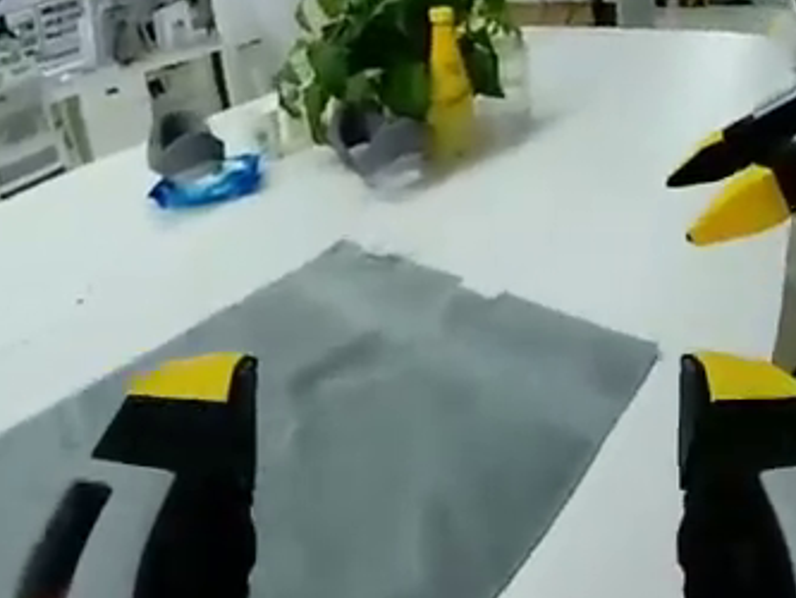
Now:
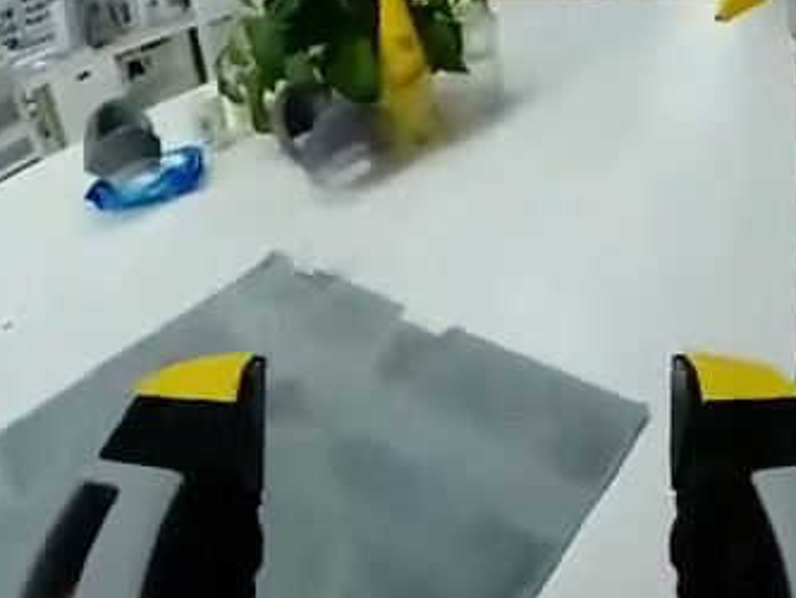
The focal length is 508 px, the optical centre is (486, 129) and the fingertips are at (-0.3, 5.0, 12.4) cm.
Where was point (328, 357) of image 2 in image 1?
[397, 317]
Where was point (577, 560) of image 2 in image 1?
[606, 464]
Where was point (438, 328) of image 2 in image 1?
[491, 294]
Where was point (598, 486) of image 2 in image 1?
[622, 402]
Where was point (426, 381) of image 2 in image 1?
[481, 332]
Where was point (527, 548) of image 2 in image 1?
[568, 447]
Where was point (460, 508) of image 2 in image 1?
[511, 421]
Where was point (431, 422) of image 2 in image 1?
[486, 361]
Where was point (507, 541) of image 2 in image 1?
[553, 443]
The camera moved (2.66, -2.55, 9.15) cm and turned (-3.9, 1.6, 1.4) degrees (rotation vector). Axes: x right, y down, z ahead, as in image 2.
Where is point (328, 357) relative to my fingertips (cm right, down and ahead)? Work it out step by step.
Match in image 1: (397, 317)
Lens distortion: too large to triangulate
Depth ≈ 30.6 cm
Right of the camera ≈ -10.6 cm
Down from the camera ≈ 15.3 cm
From the fingertips = (right, down, depth) − fingertips = (-10.6, 15.3, 30.6) − (-0.3, 5.0, 12.4) = (-10.3, 10.3, 18.2) cm
If I closed now, would that point be between the fingertips? no
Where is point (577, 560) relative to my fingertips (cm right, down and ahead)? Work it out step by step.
Match in image 1: (606, 464)
Lens distortion: too large to triangulate
Depth ≈ 16.6 cm
Right of the camera ≈ 4.2 cm
Down from the camera ≈ 19.7 cm
From the fingertips = (right, down, depth) − fingertips = (4.2, 19.7, 16.6) − (-0.3, 5.0, 12.4) = (4.5, 14.7, 4.2) cm
If I closed now, would that point be between the fingertips? no
